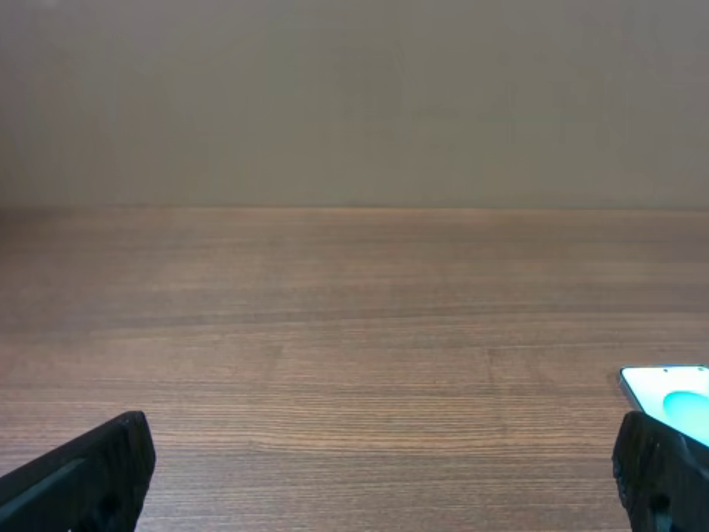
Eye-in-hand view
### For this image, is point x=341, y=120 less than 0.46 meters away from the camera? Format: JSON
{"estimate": false}

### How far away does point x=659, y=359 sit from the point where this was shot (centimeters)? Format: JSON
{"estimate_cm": 35.8}

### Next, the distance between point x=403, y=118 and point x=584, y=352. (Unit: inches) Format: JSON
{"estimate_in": 13.7}

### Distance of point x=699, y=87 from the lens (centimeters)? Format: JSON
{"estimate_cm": 53.2}

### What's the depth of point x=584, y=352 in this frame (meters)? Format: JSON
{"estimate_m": 0.371}

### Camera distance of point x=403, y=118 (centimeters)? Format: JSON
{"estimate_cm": 57.9}

